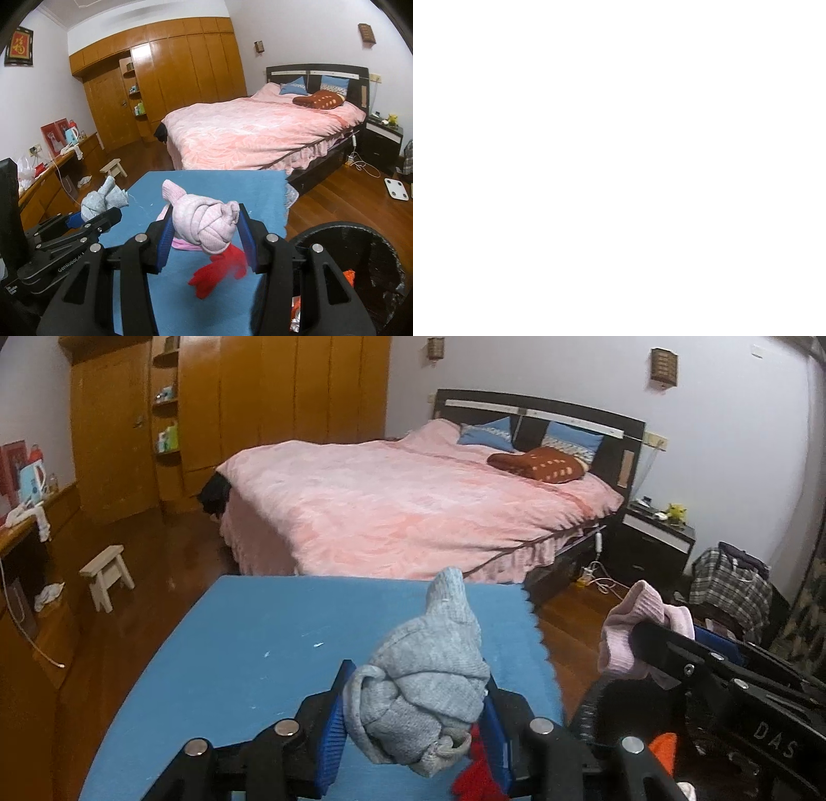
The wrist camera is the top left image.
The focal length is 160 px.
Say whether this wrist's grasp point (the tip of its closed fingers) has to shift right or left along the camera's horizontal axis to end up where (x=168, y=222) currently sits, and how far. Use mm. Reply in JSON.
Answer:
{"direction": "left", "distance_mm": 25}

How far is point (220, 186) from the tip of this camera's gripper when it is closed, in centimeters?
38.5

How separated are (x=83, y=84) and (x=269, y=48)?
4012 mm

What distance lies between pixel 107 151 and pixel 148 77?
2.012 metres

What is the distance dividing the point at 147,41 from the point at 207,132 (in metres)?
2.871

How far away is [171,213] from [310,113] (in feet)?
4.447

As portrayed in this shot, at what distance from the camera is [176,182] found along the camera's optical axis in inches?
23.00

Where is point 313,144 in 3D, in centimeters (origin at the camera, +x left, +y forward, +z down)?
(-68.9, 85.3, -16.6)

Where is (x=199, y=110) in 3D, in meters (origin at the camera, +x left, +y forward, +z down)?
(0.081, 1.673, -0.653)

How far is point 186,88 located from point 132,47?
1.463 metres

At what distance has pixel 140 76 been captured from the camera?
2459 millimetres

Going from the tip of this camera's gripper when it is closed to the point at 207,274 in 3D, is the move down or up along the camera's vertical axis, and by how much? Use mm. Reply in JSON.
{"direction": "down", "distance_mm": 162}

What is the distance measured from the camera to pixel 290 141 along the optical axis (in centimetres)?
78.9

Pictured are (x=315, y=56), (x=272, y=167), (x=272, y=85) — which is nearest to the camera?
(x=272, y=167)

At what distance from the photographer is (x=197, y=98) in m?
3.050

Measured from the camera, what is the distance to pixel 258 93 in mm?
2253

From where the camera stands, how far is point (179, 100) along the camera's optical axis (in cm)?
295.5

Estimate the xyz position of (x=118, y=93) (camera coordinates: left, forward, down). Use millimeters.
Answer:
(2002, 2860, -1711)

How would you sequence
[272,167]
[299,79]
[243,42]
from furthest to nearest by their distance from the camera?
[243,42] > [299,79] > [272,167]

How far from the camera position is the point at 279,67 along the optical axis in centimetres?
207.6

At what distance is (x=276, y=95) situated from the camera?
1.883 m

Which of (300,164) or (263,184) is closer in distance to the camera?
(263,184)

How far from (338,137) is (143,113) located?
3186 millimetres

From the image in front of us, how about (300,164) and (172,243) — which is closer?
(172,243)

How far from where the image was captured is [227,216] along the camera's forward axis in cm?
10.4

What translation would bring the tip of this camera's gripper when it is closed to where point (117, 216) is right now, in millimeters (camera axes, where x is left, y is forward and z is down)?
(99, 20, 15)
